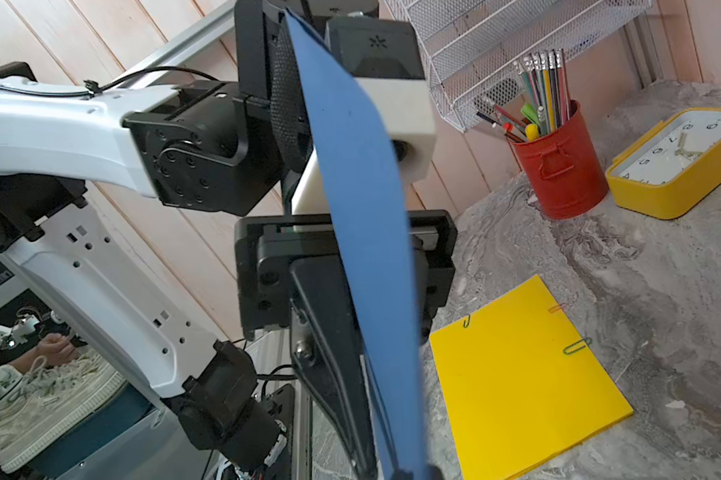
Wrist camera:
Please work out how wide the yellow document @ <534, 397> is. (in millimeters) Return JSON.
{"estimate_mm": 150}
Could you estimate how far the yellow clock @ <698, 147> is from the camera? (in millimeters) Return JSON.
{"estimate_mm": 505}
